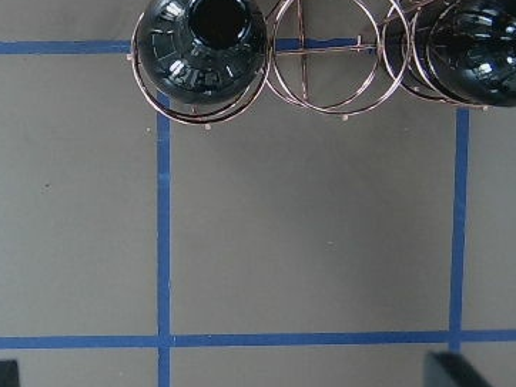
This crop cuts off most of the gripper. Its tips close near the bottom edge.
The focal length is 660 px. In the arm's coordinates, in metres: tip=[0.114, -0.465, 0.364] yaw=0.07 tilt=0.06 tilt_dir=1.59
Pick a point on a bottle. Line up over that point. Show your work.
Bottle: pixel (201, 33)
Where the gripper would land: (184, 184)
Gap right in the picture ≈ 0.004 m
Gap up in the picture ≈ 0.093 m
Picture right, in the arm's axes = (cos(yaw), sin(yaw)) = (cos(0.07), sin(0.07)) = (0.998, 0.070)
Picture up, in the arm's axes = (-sin(yaw), cos(yaw)) = (-0.070, 0.998)
Move = gap right * picture right + gap up * picture up = 0.004 * (0.998, 0.070) + 0.093 * (-0.070, 0.998) = (-0.003, 0.093) m
Target = tip + move = (0.114, -0.465) + (-0.003, 0.093) = (0.111, -0.372) m
Length of the move = sqrt((-0.003)^2 + 0.093^2) = 0.093 m
Already lined up (within 0.02 m)? 0.093 >= 0.02, so no
